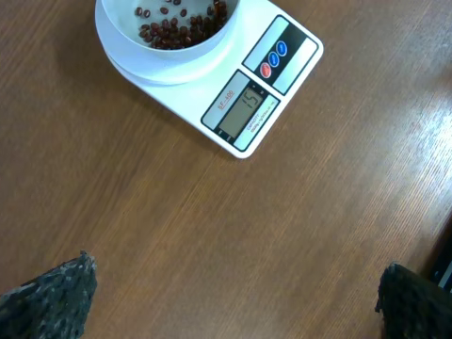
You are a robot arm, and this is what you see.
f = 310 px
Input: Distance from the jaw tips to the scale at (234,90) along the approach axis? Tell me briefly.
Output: The approach depth from the fingertips to the scale at (234,90) is about 24.6 centimeters.
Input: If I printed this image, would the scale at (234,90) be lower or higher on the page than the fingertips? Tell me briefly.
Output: In the image, the scale at (234,90) appears higher than the fingertips.
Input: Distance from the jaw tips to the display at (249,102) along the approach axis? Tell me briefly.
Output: The approach depth from the fingertips to the display at (249,102) is about 24.3 centimeters.
